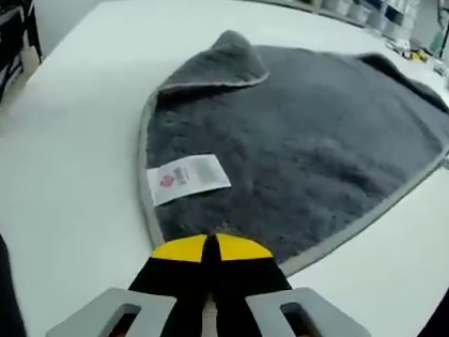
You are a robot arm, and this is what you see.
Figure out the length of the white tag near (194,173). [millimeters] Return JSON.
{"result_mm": 51}
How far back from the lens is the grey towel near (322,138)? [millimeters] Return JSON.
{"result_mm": 197}
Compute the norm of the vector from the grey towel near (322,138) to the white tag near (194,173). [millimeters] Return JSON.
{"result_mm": 128}
